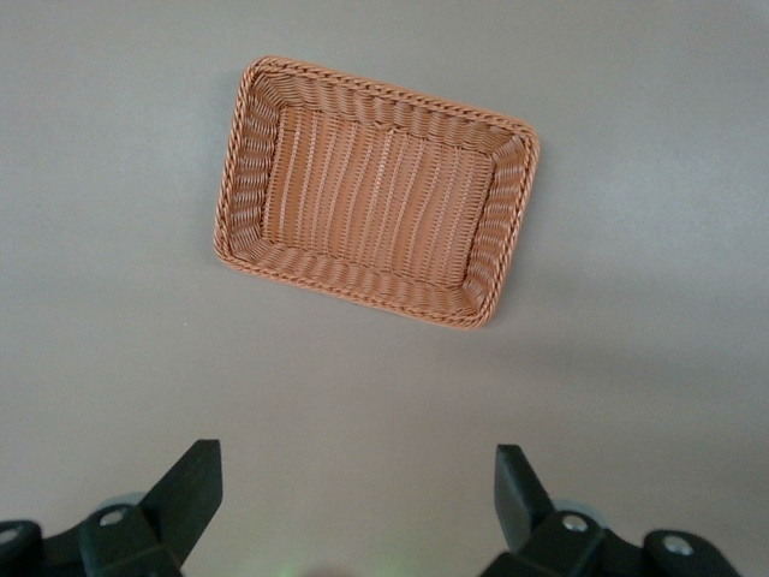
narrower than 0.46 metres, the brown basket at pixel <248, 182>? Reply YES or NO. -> YES
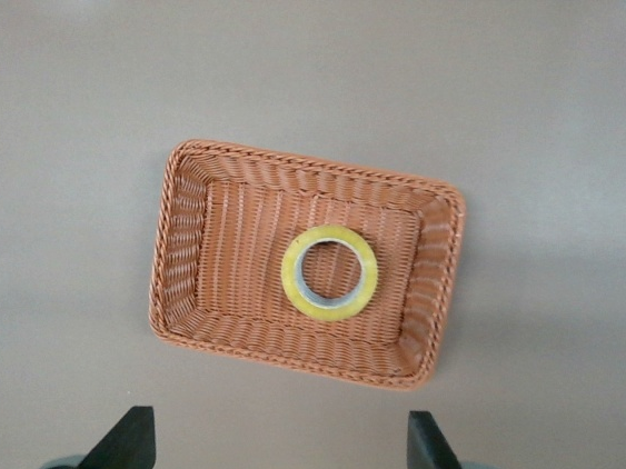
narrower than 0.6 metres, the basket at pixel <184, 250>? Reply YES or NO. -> YES
